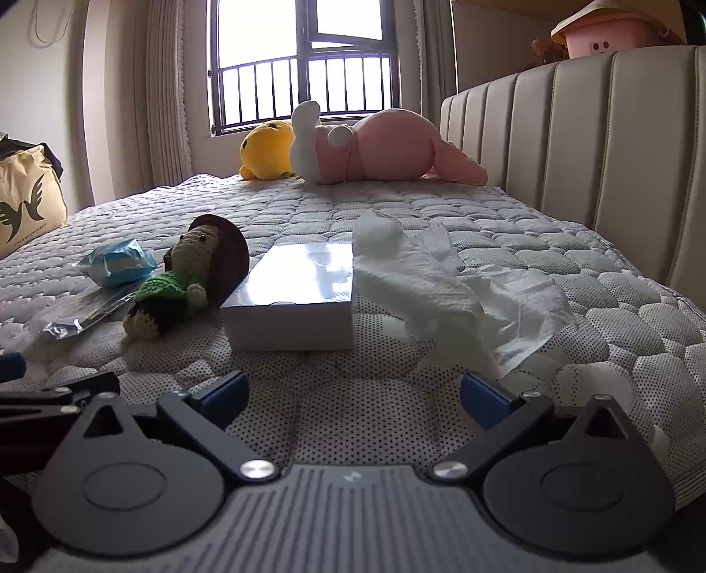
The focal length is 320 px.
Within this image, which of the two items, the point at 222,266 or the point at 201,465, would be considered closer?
the point at 201,465

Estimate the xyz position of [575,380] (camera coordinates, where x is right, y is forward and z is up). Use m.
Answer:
(0.133, 0.159, -0.050)

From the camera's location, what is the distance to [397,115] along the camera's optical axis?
74.8 centimetres

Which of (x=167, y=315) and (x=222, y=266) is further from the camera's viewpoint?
(x=222, y=266)

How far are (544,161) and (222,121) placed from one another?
2.275 meters

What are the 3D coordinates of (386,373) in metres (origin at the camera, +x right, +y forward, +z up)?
(0.019, 0.186, -0.045)

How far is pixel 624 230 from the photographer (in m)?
0.356

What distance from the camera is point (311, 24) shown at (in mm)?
1567

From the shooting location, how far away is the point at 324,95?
6.616 ft

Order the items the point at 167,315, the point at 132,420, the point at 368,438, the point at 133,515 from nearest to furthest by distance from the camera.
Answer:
the point at 133,515 < the point at 132,420 < the point at 368,438 < the point at 167,315

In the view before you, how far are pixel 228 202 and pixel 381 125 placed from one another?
1.399ft

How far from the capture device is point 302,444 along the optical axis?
5.71 inches

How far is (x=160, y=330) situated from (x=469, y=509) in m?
0.235

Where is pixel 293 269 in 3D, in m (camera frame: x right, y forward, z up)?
(-0.043, 0.237, 0.019)

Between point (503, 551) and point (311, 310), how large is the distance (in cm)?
16.3

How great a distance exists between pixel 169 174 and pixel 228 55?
1.019 m

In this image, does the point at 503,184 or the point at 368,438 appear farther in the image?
the point at 503,184

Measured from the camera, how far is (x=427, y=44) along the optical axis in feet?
5.382

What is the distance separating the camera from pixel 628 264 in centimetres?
31.3

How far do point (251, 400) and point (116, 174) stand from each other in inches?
92.43

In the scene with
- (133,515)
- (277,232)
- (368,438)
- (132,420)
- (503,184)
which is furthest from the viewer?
(503,184)

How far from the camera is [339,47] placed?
1.818 m

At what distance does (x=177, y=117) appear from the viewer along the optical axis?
6.113 feet
